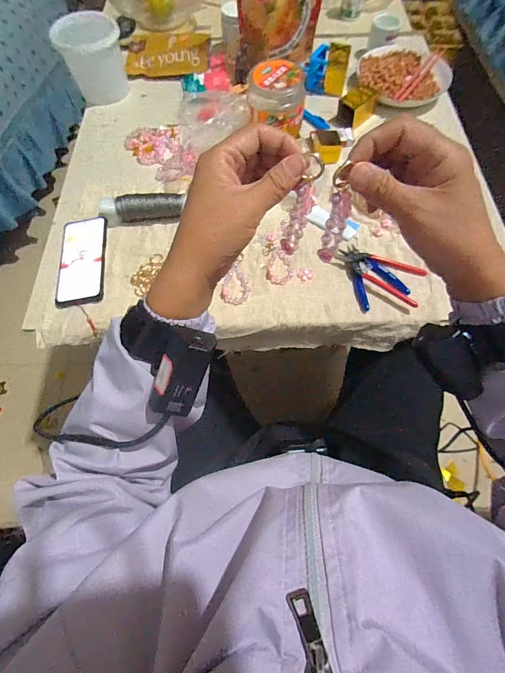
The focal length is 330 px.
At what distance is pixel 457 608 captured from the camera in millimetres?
167

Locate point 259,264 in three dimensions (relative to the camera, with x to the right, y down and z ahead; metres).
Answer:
(0.011, -0.118, 0.553)

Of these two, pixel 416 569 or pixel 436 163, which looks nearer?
pixel 416 569

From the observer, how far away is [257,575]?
170mm

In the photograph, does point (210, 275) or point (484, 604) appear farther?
point (210, 275)

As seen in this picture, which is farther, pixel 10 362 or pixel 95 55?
pixel 10 362

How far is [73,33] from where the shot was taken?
2.121 feet

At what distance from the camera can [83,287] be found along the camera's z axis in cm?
52.4

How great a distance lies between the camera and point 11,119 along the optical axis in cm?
105.7

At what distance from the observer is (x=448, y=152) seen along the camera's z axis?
9.04 inches

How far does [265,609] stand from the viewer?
15.5 centimetres

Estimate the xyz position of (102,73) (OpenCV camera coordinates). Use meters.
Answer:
(-0.316, -0.553, 0.703)

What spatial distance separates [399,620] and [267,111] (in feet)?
2.334

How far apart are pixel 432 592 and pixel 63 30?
970 millimetres

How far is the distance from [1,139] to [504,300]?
4.381 ft

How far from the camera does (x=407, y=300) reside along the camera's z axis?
0.507 metres

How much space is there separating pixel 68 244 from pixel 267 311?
13.91 inches

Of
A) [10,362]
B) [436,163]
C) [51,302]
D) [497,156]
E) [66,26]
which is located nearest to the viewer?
[436,163]

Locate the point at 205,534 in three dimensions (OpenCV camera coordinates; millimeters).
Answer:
(-30, 124, 209)

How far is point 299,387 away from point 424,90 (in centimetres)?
68.2

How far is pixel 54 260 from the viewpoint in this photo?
1.823 ft

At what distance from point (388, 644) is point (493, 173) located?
152.2cm

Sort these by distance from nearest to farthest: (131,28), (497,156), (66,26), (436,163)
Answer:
1. (436,163)
2. (66,26)
3. (131,28)
4. (497,156)
